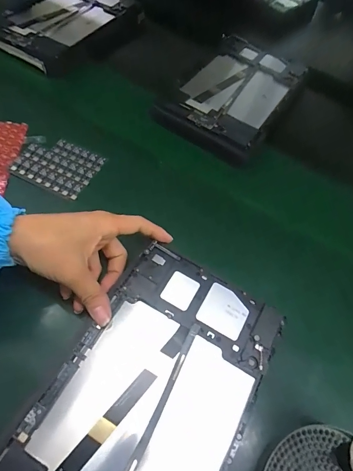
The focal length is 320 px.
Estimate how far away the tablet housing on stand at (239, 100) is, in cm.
48.9
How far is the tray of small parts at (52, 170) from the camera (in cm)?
39.9
